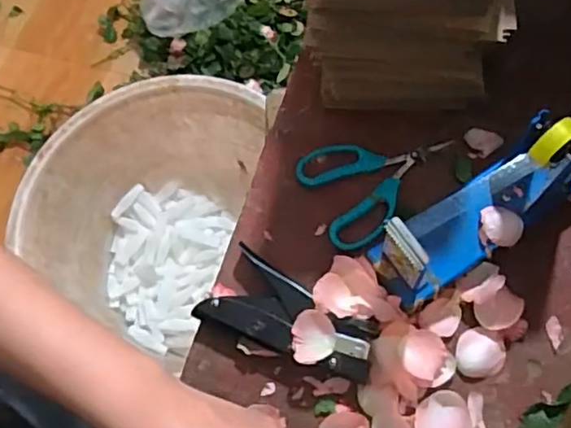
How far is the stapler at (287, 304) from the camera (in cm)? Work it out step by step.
Opposite edges: (221, 296), (364, 383)
Real size ~ 14.3 cm
Size in the image = sqrt((364 - 221)**2 + (383 - 296)**2) = 167 px
Focal length ~ 620 px
Depth = focal length * real size / size in the image = 620 * 14.3 / 167 = 53.1 cm
